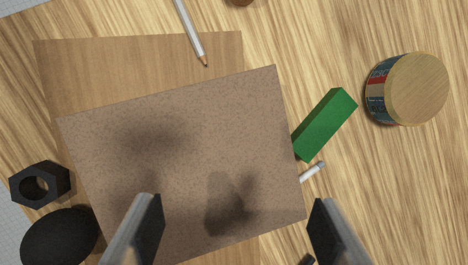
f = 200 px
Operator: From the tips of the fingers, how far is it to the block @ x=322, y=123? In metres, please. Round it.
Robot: 0.18 m
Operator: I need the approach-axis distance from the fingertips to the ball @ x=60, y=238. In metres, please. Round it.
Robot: 0.05 m
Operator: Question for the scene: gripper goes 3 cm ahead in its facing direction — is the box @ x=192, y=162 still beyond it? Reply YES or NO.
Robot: YES
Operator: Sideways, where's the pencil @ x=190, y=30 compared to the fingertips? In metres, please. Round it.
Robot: 0.04 m to the left
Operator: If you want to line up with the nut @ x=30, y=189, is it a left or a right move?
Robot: left
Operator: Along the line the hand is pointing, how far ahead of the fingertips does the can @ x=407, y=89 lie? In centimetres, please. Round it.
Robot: 16 cm
